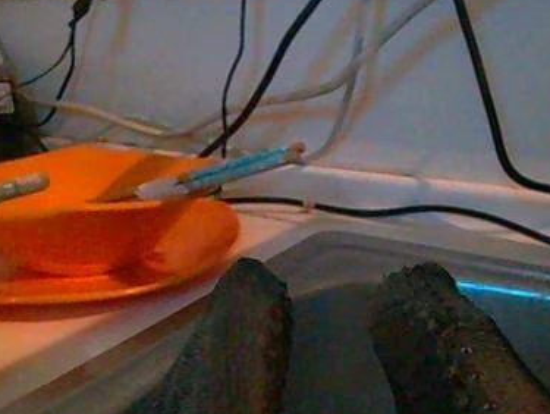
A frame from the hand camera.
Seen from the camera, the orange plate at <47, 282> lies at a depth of 366 millimeters.
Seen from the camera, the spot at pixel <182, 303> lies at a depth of 349 millimeters.
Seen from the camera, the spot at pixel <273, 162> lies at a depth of 322 millimeters.
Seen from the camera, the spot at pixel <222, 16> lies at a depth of 521 millimeters.
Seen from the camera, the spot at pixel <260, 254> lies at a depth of 423 millimeters.
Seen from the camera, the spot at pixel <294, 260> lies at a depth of 409 millimeters.
